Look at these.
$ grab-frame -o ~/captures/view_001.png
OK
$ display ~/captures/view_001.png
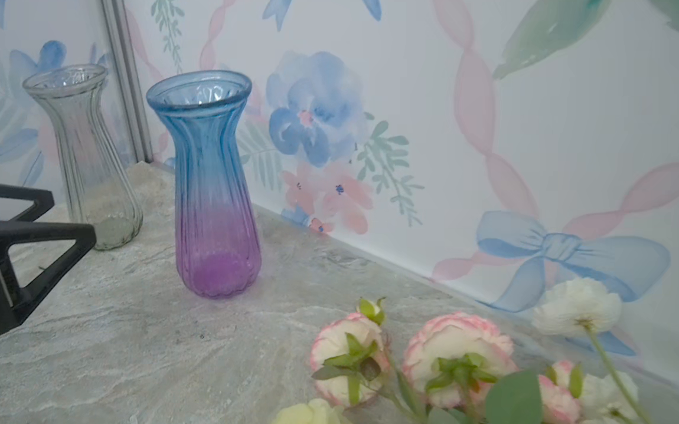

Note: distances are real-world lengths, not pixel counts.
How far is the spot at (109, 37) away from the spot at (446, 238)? 62.6 centimetres
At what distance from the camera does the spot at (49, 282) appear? 22.2 centimetres
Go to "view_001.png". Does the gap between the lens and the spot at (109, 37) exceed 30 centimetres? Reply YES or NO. YES
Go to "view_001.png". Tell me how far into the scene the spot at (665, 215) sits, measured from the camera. 41.4 centimetres
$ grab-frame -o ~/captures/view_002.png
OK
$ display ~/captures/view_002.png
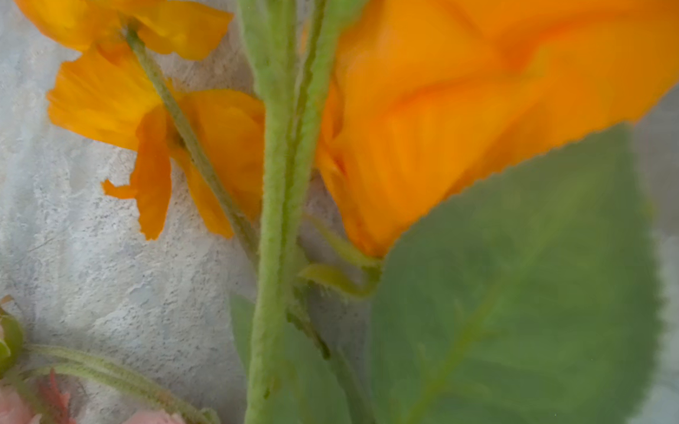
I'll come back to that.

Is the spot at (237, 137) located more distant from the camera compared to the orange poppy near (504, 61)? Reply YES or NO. YES
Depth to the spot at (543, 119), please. 7.4 centimetres
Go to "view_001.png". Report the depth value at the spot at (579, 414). 33.9 centimetres
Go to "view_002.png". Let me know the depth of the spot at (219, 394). 12.5 centimetres
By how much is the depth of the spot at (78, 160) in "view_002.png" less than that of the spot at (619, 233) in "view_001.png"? 29.2 centimetres
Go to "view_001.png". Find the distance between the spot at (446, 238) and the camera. 51.6 centimetres
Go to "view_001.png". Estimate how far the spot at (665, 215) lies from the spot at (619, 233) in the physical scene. 3.1 centimetres
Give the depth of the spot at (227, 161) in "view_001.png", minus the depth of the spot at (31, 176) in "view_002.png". 24.2 centimetres
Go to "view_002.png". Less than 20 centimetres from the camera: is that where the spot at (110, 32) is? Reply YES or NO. YES
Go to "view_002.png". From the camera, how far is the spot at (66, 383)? 13.7 centimetres
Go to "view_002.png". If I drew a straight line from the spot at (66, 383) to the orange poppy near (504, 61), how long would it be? 17.4 centimetres
